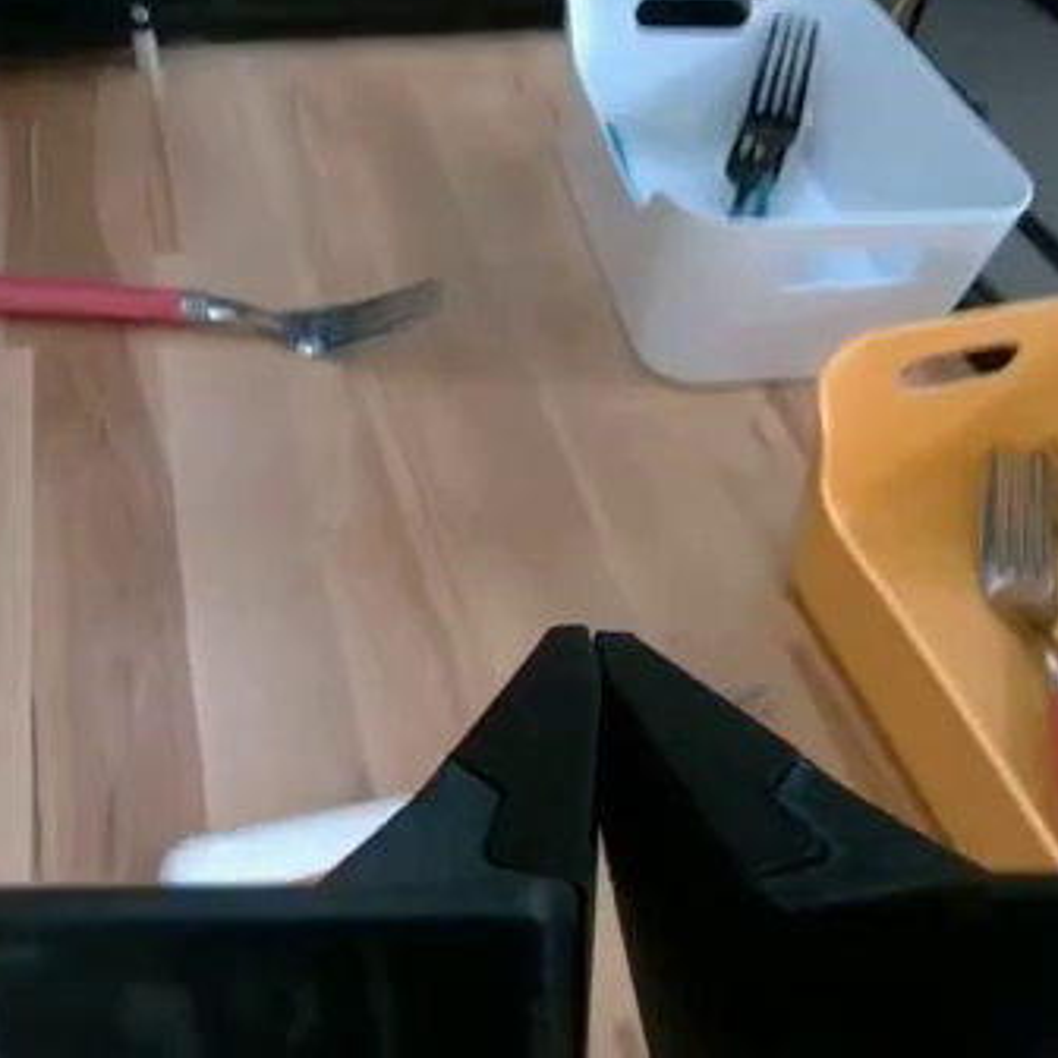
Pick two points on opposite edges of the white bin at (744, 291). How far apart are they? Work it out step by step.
Real span ≈ 18.6 cm
Edge pixels: (567, 166), (1030, 184)
Span in the image = sqrt((1030 - 567)^2 + (184 - 166)^2) = 463 px
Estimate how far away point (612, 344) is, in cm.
40.9
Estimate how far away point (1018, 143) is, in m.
2.309
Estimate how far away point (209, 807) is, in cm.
27.0
